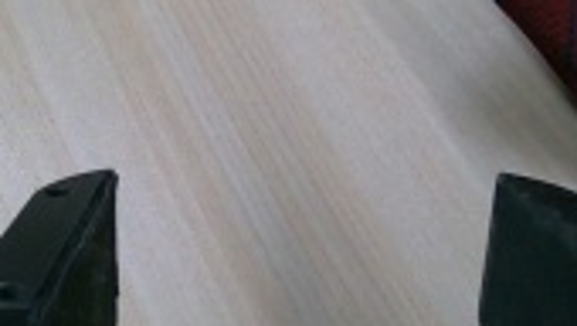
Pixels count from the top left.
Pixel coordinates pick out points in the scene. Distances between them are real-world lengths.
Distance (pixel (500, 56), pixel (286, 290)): 77 millimeters
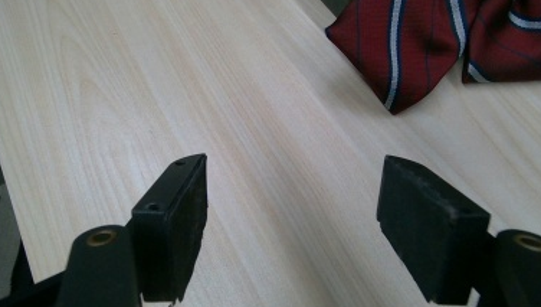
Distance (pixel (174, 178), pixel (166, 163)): 104 millimeters
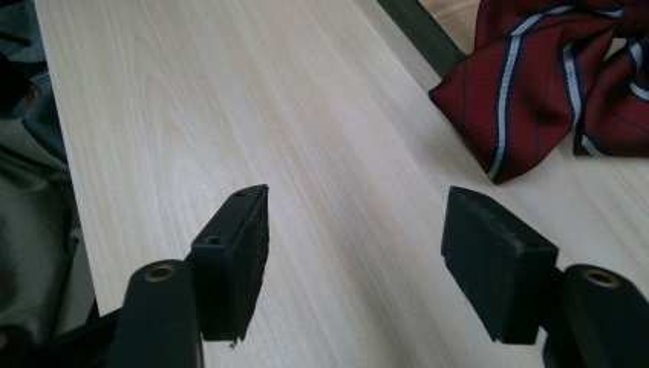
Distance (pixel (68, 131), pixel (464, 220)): 254 millimeters
